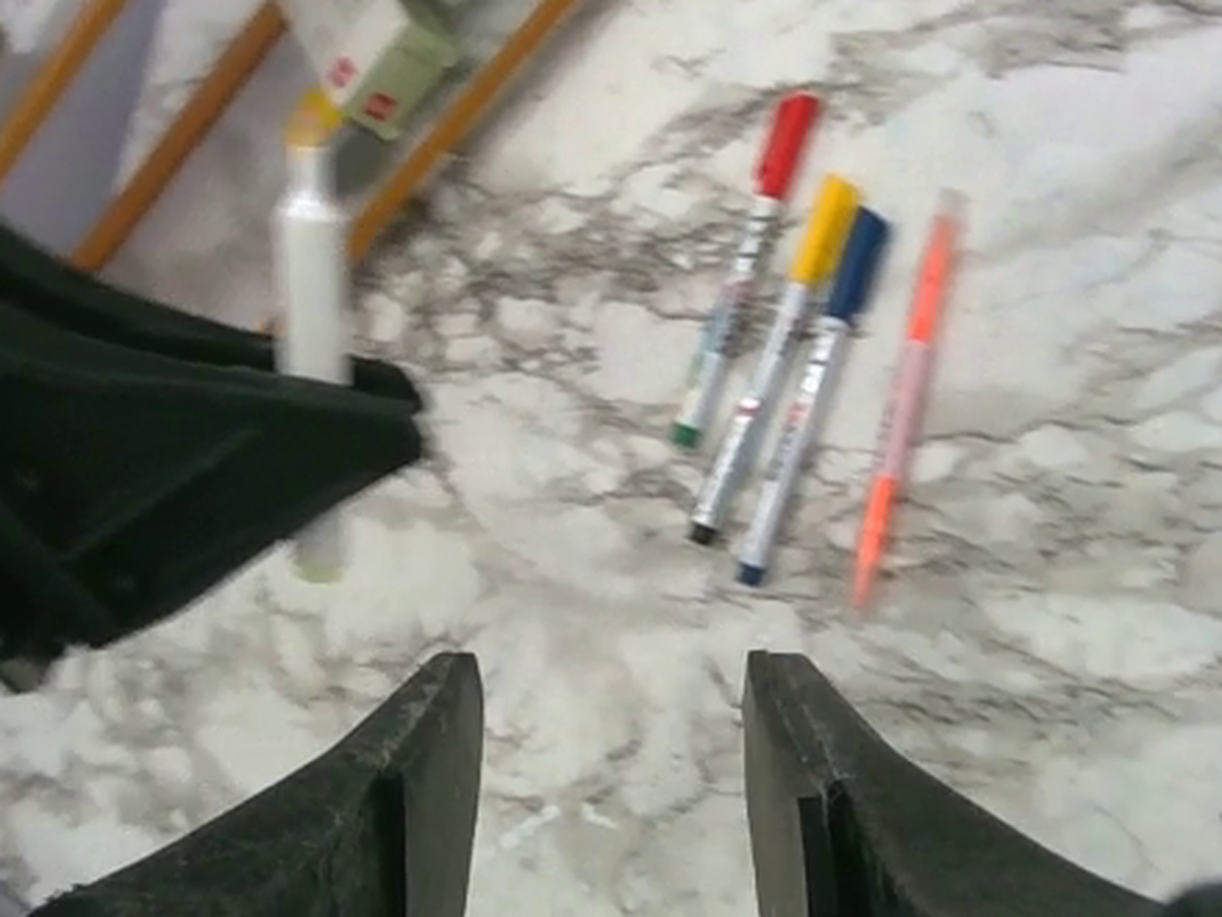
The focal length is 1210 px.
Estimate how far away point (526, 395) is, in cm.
52.6
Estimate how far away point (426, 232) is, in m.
0.581
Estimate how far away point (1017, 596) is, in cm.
38.8
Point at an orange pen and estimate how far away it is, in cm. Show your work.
Pixel: (904, 412)
Edge pixels: (858, 607), (955, 193)
Span in pixels = √((955 - 858)² + (607 - 193)²) = 425 px
Real span ≈ 15.0 cm
Distance = focal length · real span / span in pixels = 1210 · 15.0 / 425 = 42.7 cm
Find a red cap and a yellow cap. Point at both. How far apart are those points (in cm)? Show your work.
Red cap: pixel (798, 112), depth ≈ 45.7 cm
Yellow cap: pixel (840, 198), depth ≈ 44.1 cm
Offset in the image plane ≈ 4.0 cm
Depth offset = 45.7 - 44.1 = 1.6 cm
Total distance = √(offset in the image plane² + depth offset²) = √(4.0² + 1.6²) = 4.3 cm
